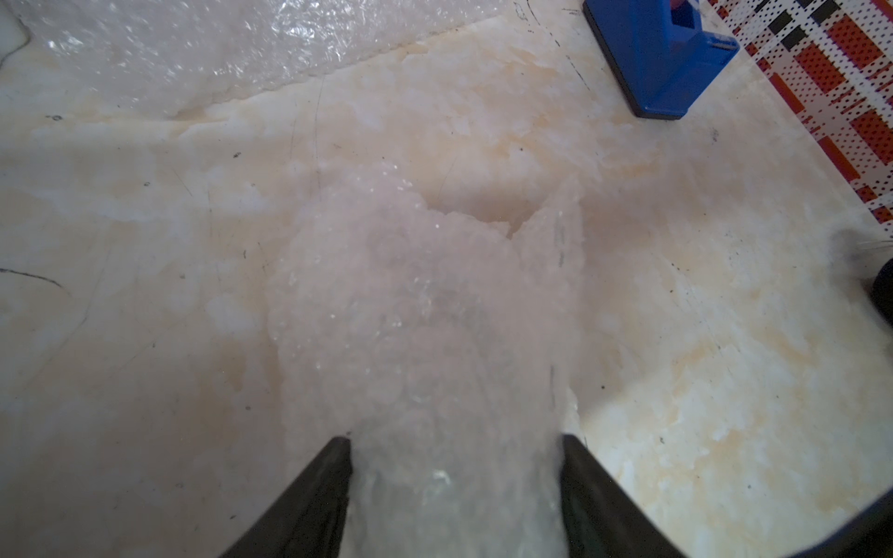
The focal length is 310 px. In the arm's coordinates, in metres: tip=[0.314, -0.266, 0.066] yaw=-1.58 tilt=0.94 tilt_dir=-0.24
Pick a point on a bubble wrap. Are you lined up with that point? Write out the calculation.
Bubble wrap: at (165, 56)
Going straight down, the gripper lands at: (414, 445)
Offset right in the picture ~ -0.120 m
Offset up in the picture ~ 0.139 m
Picture right, in the arm's axes = (cos(yaw), sin(yaw)) = (cos(-1.58), sin(-1.58)) = (-0.009, -1.000)
Picture up, in the arm's axes = (-sin(yaw), cos(yaw)) = (1.000, -0.009)
Move = offset right * picture right + offset up * picture up = -0.120 * (-0.009, -1.000) + 0.139 * (1.000, -0.009) = (0.140, 0.119) m
New position = tip + move = (0.314, -0.266) + (0.140, 0.119) = (0.454, -0.147) m
Distance to move = sqrt(0.140**2 + 0.119**2) = 0.184 m
Lined up (within 0.02 m)? 0.184 >= 0.02, so no
